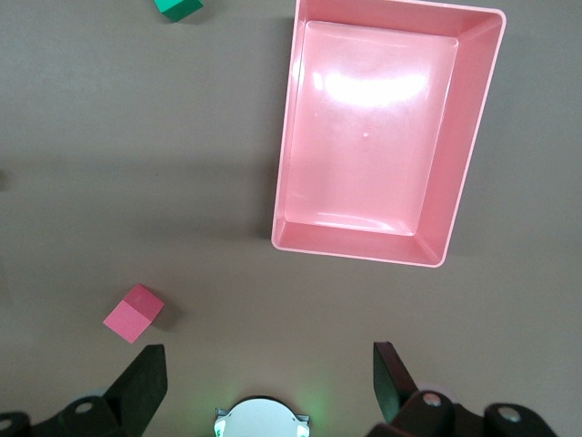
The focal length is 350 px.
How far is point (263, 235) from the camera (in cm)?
58.6
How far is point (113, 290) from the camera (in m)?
0.63
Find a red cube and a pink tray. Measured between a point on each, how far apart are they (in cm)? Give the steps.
Red cube: pixel (134, 311), depth ~ 57.4 cm
Pink tray: pixel (286, 136), depth ~ 46.7 cm
Gap in the image plane ~ 36.4 cm
Depth gap = 57.4 - 46.7 = 10.7 cm
Total distance = sqrt(gap in the image plane**2 + depth gap**2) = sqrt(36.4**2 + 10.7**2) = 37.9 cm
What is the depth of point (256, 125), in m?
0.53
